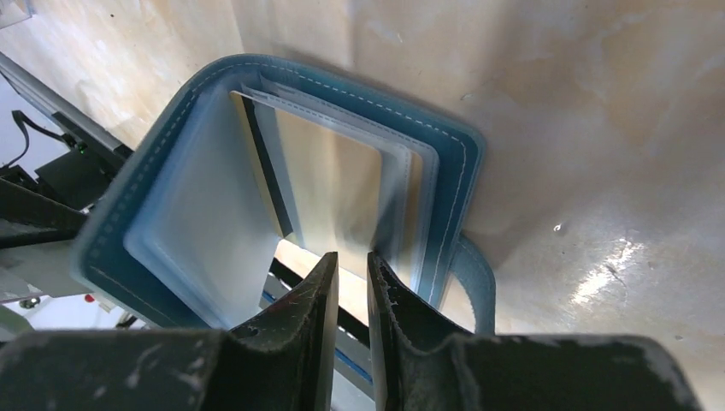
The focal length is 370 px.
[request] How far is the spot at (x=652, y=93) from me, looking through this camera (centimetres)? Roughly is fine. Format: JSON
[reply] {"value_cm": 6}
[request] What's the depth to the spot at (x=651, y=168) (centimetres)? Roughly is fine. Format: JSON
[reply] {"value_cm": 7}
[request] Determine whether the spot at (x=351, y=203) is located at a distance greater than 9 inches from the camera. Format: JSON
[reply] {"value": false}
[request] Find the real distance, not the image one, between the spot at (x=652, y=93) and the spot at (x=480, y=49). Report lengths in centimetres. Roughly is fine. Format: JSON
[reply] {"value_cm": 3}
